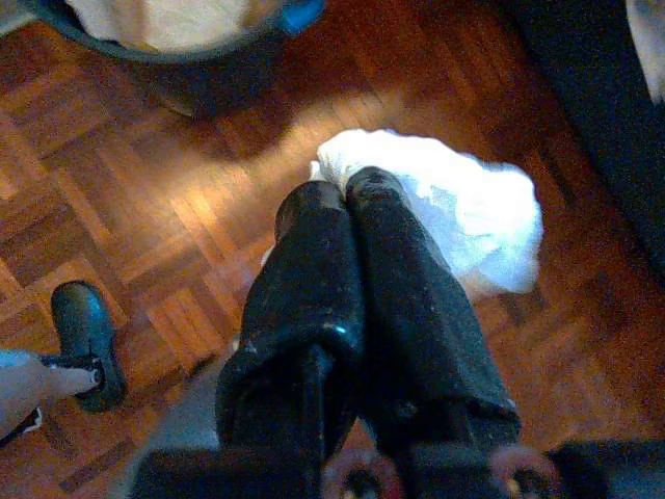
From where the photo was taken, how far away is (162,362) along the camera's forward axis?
0.645 meters

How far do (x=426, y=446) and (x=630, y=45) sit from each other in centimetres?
65.1

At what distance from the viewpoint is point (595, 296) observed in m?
0.744

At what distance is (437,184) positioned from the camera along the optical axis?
100 mm

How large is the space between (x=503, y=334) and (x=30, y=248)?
2.536 ft

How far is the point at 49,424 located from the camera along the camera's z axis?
24.63 inches

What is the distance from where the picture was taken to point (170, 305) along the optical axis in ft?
2.116

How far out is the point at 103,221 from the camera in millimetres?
624

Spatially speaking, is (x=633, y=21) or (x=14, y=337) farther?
(x=14, y=337)

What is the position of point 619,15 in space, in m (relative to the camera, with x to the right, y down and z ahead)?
(0.358, -0.282, 0.507)

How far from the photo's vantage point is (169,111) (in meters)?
0.628

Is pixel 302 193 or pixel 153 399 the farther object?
pixel 153 399

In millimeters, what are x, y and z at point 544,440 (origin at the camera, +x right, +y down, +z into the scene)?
(391, 354, 745)

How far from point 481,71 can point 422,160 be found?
2.265ft

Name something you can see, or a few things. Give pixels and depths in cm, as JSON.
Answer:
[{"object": "white tissue", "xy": [458, 212], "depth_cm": 10.1}]

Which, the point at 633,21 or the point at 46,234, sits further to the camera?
the point at 46,234

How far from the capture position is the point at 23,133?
606mm

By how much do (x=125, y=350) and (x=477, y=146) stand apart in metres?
0.654
